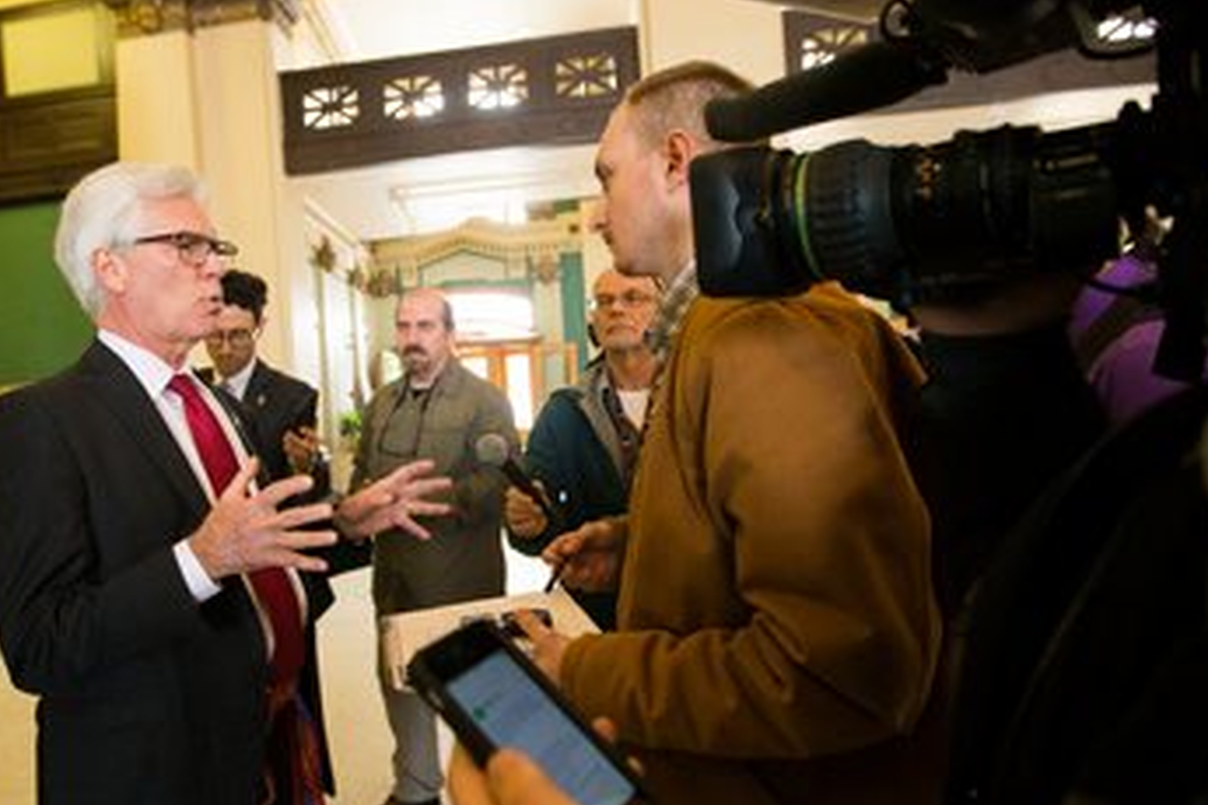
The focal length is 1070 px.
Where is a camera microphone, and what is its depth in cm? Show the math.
Location: (828, 92)
Edges: (709, 127), (936, 61)
Size in the image = sqrt((936 - 709)^2 + (127 - 61)^2) = 236 px
Real size: about 19.2 cm
Distance from the camera = focal length * real size / size in the image = 1070 * 19.2 / 236 = 87.1 cm
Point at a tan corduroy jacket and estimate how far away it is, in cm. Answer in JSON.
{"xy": [786, 617], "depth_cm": 96.1}
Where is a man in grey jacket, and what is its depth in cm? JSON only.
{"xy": [449, 547], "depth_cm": 294.3}
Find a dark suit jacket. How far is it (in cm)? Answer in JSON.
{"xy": [120, 642], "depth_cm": 132.3}
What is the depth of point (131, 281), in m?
1.617
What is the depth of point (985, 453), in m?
0.949
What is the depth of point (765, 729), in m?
0.986
